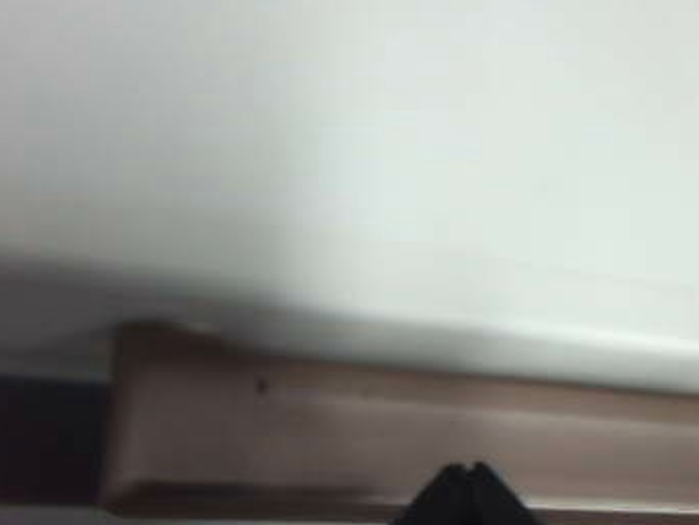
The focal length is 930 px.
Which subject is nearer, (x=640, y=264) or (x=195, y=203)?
(x=195, y=203)

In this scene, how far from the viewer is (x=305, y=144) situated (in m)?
0.160

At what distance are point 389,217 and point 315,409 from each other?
0.115 feet

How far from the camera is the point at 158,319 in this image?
0.149 m

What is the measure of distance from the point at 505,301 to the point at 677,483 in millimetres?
47

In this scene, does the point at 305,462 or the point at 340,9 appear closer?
the point at 305,462

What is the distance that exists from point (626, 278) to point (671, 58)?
0.064 meters

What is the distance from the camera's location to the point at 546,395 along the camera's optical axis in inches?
6.44

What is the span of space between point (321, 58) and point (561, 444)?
3.20 inches

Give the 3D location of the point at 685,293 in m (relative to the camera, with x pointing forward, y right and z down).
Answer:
(0.171, 0.064, 0.006)

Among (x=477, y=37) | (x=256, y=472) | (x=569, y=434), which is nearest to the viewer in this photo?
(x=256, y=472)

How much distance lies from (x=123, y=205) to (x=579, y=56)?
0.334 feet

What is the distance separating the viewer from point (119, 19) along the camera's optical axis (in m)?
0.161

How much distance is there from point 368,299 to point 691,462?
0.069 meters

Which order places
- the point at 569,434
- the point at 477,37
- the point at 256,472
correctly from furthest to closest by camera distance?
1. the point at 477,37
2. the point at 569,434
3. the point at 256,472

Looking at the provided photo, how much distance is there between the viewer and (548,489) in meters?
0.154

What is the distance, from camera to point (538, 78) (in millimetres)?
186

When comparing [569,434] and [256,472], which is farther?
[569,434]

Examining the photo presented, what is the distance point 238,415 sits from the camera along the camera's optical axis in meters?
0.142

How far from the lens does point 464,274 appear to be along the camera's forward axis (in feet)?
0.514

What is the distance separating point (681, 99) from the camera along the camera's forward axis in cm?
19.8

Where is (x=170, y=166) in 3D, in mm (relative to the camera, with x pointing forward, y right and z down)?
(149, -27, -15)

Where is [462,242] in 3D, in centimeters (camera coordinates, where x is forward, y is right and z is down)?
(16.0, 2.0, -0.4)
